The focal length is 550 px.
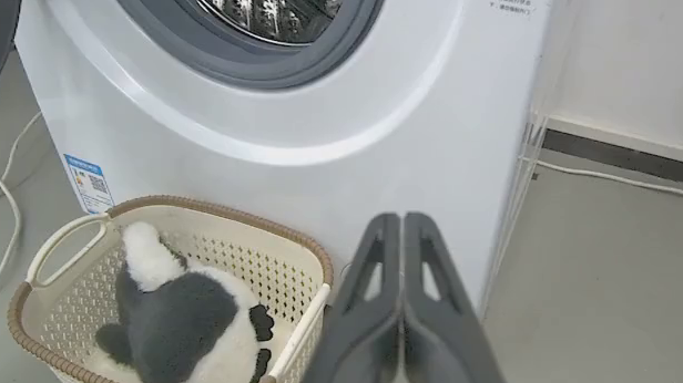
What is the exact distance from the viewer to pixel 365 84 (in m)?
0.499

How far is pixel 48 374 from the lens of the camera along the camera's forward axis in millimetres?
672

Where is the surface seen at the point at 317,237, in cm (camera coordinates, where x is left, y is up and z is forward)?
(2.7, -5.2, 62.9)

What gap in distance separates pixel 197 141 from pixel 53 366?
0.874ft

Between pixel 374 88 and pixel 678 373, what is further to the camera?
pixel 678 373

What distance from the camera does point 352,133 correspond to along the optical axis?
53.4 centimetres

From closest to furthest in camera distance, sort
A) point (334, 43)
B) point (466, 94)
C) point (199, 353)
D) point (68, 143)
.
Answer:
1. point (466, 94)
2. point (334, 43)
3. point (199, 353)
4. point (68, 143)

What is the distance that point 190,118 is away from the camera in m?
0.637

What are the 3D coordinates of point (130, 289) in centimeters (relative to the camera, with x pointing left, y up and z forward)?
(24.1, -11.2, 64.5)

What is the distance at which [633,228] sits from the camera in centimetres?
85.7

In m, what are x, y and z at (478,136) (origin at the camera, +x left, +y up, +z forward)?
(-0.116, 0.047, 0.454)

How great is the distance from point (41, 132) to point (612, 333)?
1056 mm

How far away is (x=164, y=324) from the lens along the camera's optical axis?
58.3 cm

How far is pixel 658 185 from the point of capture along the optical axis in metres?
0.925

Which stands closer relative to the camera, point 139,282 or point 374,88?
point 374,88

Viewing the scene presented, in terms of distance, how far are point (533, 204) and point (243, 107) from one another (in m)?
0.543

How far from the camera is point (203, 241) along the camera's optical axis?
2.279ft

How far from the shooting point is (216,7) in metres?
0.657

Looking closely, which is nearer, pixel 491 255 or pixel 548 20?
pixel 548 20

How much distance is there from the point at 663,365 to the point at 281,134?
55.6cm

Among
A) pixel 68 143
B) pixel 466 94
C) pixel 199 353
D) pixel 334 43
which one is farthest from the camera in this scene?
pixel 68 143

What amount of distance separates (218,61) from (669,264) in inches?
27.75

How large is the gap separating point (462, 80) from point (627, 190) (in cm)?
65.4
